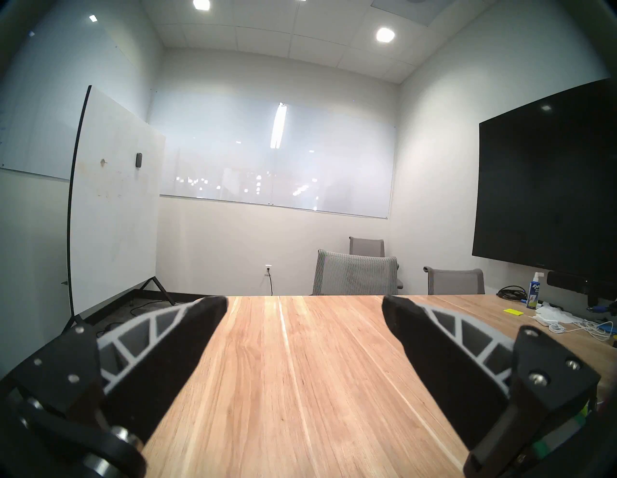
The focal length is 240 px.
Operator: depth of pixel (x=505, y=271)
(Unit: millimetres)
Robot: 1408 millimetres
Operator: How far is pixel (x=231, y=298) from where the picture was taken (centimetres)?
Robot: 87.2 centimetres
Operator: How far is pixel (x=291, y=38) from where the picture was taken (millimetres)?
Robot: 2283 millimetres
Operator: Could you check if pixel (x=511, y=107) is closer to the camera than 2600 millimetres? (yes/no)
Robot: Yes
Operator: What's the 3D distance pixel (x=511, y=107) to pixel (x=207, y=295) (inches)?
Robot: 131.5 inches
